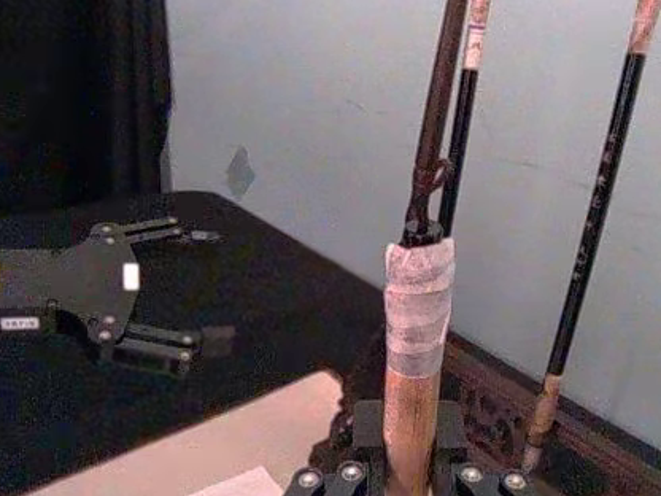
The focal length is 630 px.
(1) ok so the spot at pixel [256, 476] and the spot at pixel [499, 232], which one is further away from the camera in this shot
[A] the spot at pixel [256, 476] [B] the spot at pixel [499, 232]
Solution: B
(2) What's the distance to the spot at pixel [237, 67] from the camera position?
[A] 27 cm [B] 16 cm [C] 47 cm [D] 81 cm
Solution: D
(3) How far does the spot at pixel [482, 96] lie from the point of view of this shot?
[A] 179 cm [B] 52 cm [C] 28 cm [D] 97 cm
Solution: B
(4) What's the range from the camera to the spot at pixel [104, 465]?
[A] 42 cm [B] 23 cm
Solution: A
